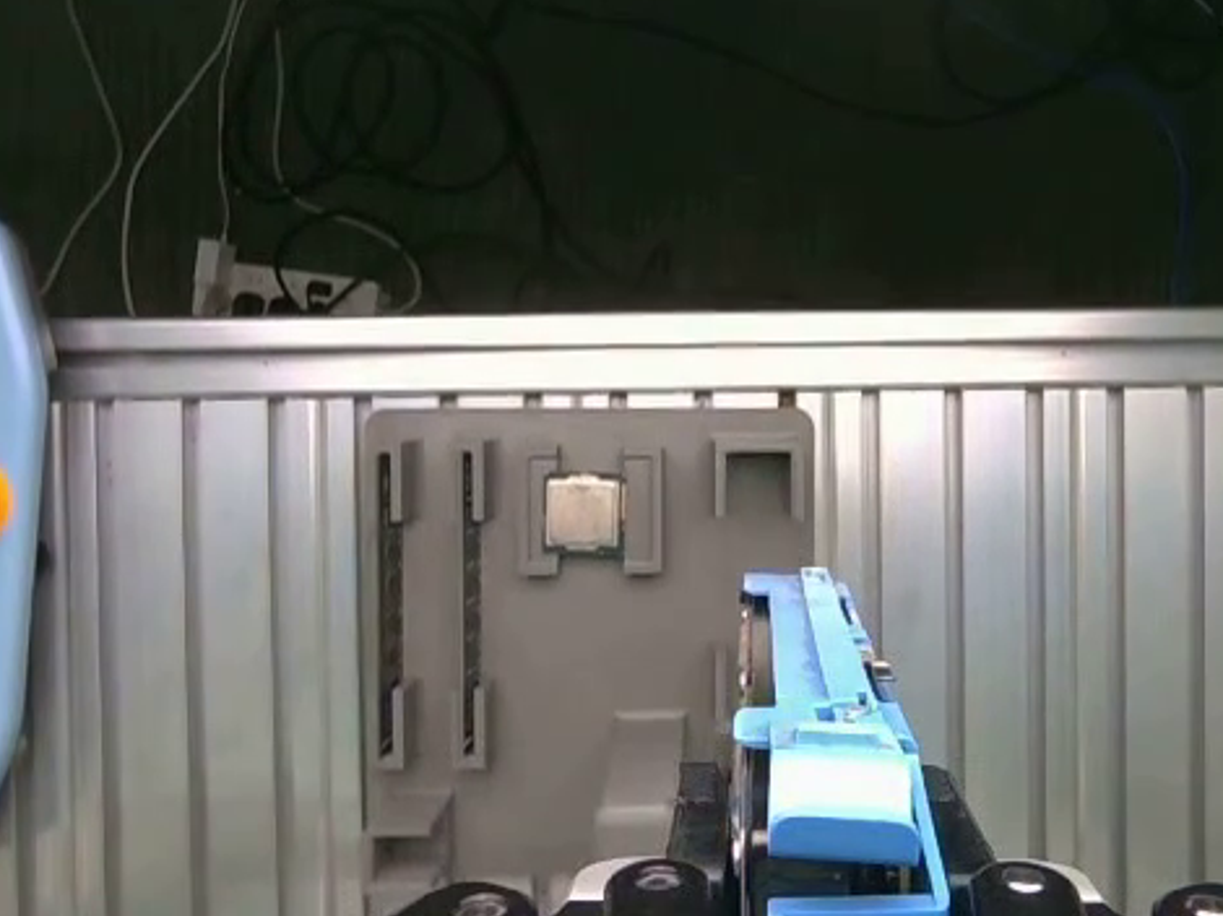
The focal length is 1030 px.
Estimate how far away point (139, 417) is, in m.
0.472
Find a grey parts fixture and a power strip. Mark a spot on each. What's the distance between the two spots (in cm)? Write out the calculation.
Grey parts fixture: at (591, 607), depth ≈ 47.4 cm
Power strip: at (279, 274), depth ≈ 129.2 cm
Difference across the image ≈ 59.0 cm
Depth difference = 129.2 − 47.4 = 81.8 cm
Straight-line distance = √(difference across the image² + depth difference²) = √(59.0² + 81.8²) = 100.9 cm
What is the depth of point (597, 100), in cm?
130.6
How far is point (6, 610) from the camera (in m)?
0.438
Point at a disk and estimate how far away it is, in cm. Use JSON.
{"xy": [807, 672], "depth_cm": 17.6}
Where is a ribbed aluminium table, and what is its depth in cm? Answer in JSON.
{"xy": [1172, 636], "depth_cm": 49.8}
